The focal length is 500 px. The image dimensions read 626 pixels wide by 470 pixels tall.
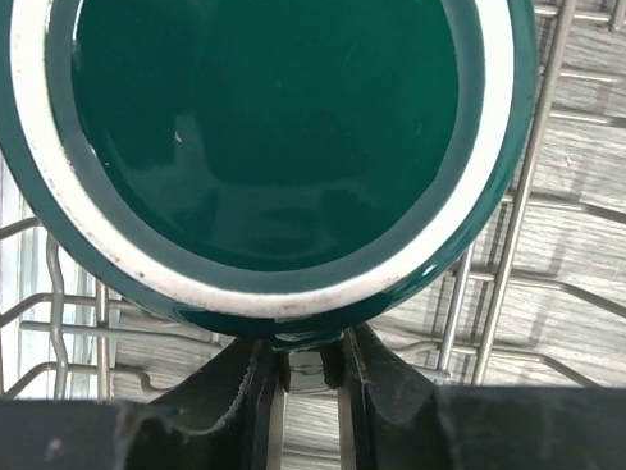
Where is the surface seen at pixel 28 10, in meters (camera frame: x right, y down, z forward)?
(-0.050, -0.039, 0.090)

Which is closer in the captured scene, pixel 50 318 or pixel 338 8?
pixel 338 8

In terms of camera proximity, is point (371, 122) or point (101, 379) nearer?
point (371, 122)

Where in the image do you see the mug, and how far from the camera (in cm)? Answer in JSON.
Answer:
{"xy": [256, 123], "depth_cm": 10.7}

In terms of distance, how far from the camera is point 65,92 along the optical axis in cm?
9.5

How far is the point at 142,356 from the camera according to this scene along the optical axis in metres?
0.191

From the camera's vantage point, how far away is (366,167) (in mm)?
105

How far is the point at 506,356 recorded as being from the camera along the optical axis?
0.609ft

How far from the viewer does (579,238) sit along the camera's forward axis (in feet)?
0.571

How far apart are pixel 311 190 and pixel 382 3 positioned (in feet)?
0.128

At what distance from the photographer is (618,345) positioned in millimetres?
185

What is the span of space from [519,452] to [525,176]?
0.482 feet

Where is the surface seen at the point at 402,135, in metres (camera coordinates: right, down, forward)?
(0.018, -0.020, 0.102)

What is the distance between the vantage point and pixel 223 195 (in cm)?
10.7

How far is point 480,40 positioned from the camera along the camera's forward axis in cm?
9.3

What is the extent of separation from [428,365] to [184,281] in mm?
120

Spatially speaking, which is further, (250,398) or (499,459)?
(250,398)

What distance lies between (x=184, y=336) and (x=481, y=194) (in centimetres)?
13.0
